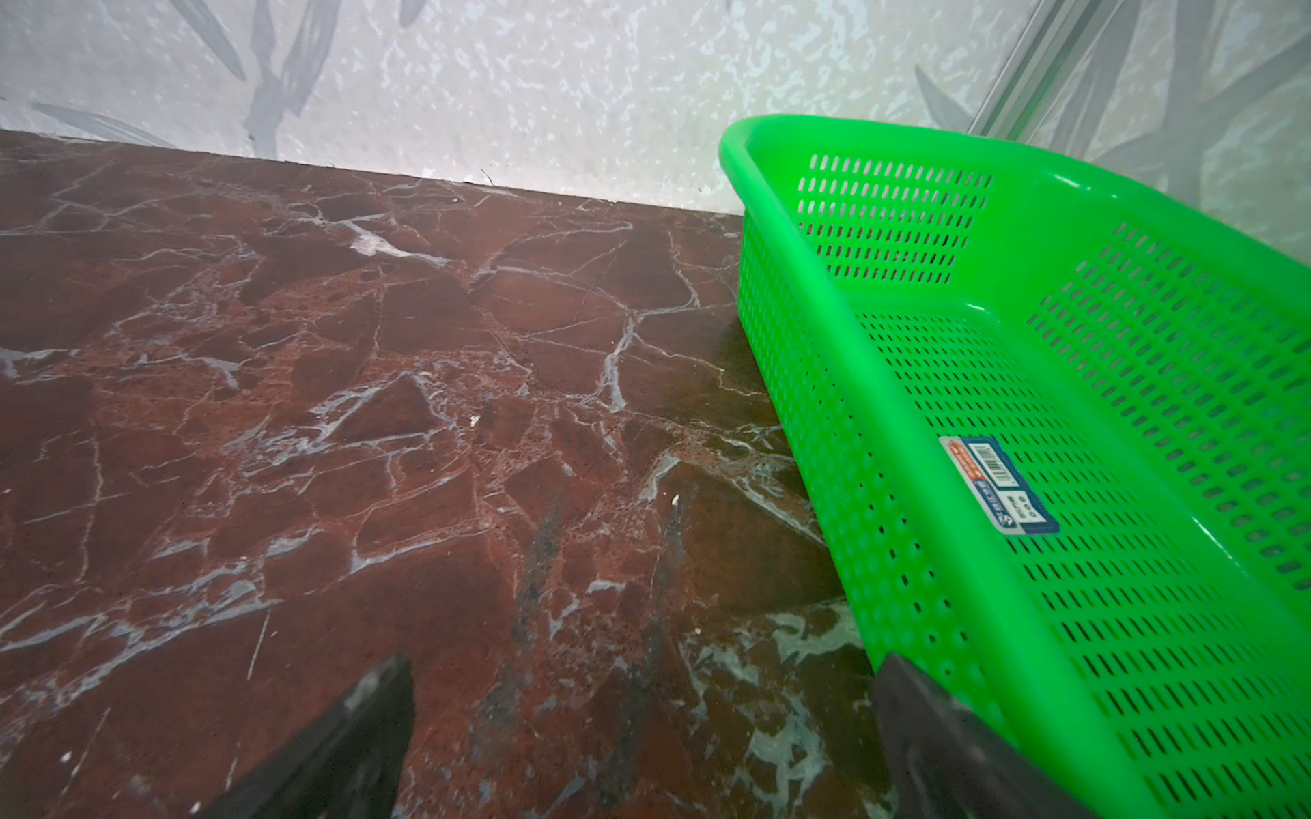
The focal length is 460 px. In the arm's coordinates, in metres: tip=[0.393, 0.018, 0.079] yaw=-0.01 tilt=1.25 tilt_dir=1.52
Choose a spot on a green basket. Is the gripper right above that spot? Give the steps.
Green basket: pixel (976, 291)
Going straight down, the gripper lands at: (606, 755)
Gap right in the image ~ 0.254 m
Gap up in the image ~ 0.260 m
Image right, in the arm's axes = (cos(yaw), sin(yaw)) = (cos(-0.01), sin(-0.01)) = (1.000, -0.010)
Image up, in the arm's axes = (-sin(yaw), cos(yaw)) = (0.010, 1.000)
Move = gap right * image right + gap up * image up = 0.254 * (1.000, -0.010) + 0.260 * (0.010, 1.000) = (0.257, 0.257) m
New position = tip + move = (0.393, 0.018) + (0.257, 0.257) = (0.650, 0.275) m
Length of the move = sqrt(0.257**2 + 0.257**2) = 0.363 m
Lined up (within 0.02 m)? 0.363 >= 0.02, so no
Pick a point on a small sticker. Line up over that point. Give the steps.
Small sticker: pixel (1004, 493)
Going straight down, the gripper lands at: (606, 755)
Gap right in the image ~ 0.191 m
Gap up in the image ~ 0.102 m
Image right, in the arm's axes = (cos(yaw), sin(yaw)) = (cos(-0.01), sin(-0.01)) = (1.000, -0.010)
Image up, in the arm's axes = (-sin(yaw), cos(yaw)) = (0.010, 1.000)
Move = gap right * image right + gap up * image up = 0.191 * (1.000, -0.010) + 0.102 * (0.010, 1.000) = (0.192, 0.100) m
New position = tip + move = (0.393, 0.018) + (0.192, 0.100) = (0.585, 0.118) m
Length of the move = sqrt(0.192**2 + 0.100**2) = 0.216 m
Lined up before moving (within 0.02 m)? 0.216 >= 0.02, so no
